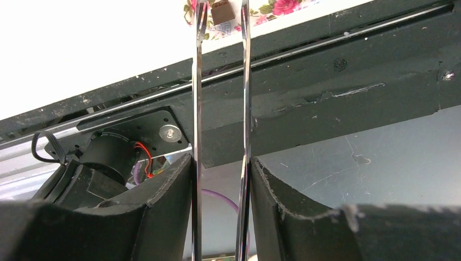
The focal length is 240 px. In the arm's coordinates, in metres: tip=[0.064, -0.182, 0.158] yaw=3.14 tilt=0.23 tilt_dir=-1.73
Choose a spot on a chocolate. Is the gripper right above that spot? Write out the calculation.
Chocolate: at (223, 14)
Going straight down, the gripper lands at: (221, 66)
Error right in the picture: about 0.002 m
Error up in the picture: about 0.060 m
Picture right, in the arm's axes = (cos(yaw), sin(yaw)) = (cos(3.14), sin(3.14)) = (-1.000, 0.002)
Picture up, in the arm's axes = (-sin(yaw), cos(yaw)) = (-0.002, -1.000)
Move = error right * picture right + error up * picture up = 0.002 * (-1.000, 0.002) + 0.060 * (-0.002, -1.000) = (-0.002, -0.060) m
Goal = tip + move = (0.064, -0.182) + (-0.002, -0.060) = (0.062, -0.242) m
Length of the move = sqrt((-0.002)^2 + (-0.060)^2) = 0.060 m
Lined up (within 0.02 m)? 0.060 >= 0.02, so no
